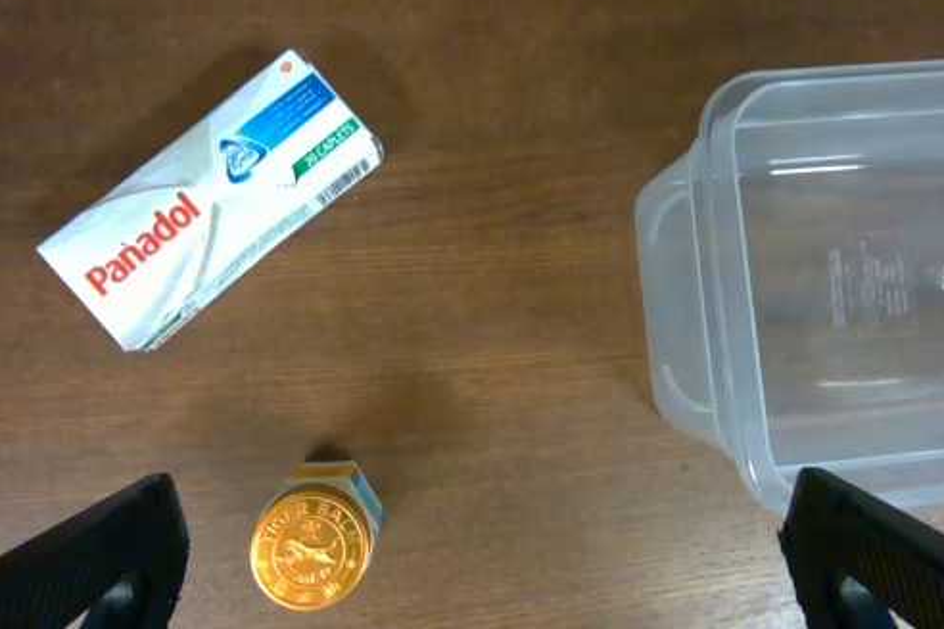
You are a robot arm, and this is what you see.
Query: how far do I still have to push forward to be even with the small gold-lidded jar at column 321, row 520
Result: 79mm in the pointing direction.
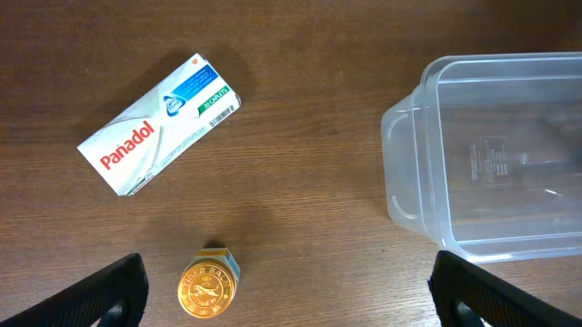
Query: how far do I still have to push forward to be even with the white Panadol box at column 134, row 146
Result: 138mm in the pointing direction.
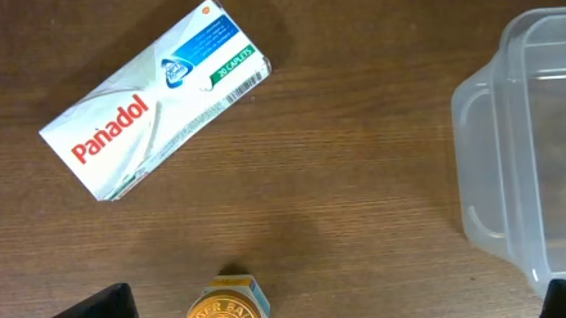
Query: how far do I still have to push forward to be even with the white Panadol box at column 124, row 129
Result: 139mm in the pointing direction.
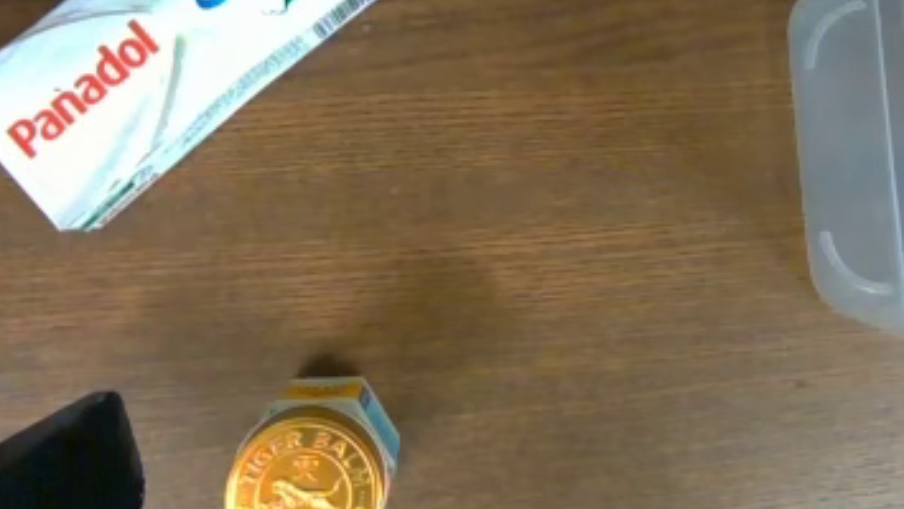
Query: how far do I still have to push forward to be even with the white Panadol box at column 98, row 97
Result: 138mm in the pointing direction.
